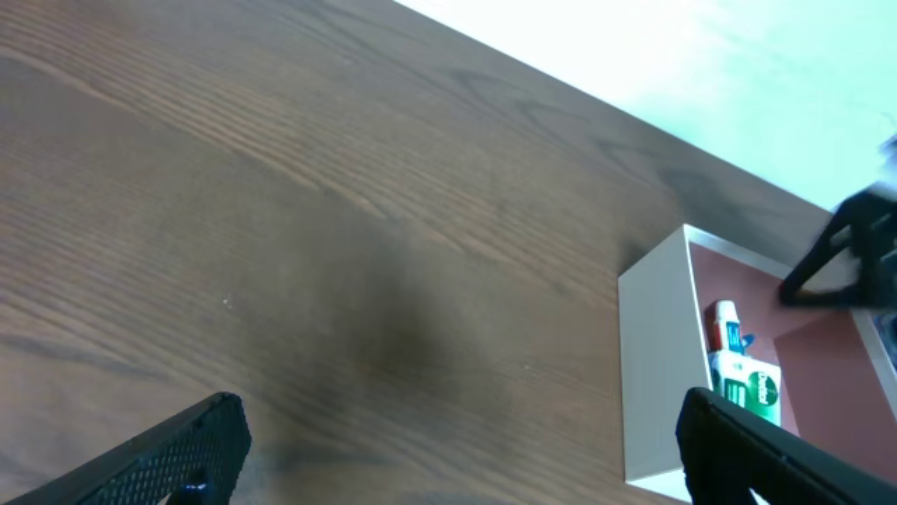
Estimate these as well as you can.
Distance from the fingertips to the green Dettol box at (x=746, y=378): 37.4 centimetres.
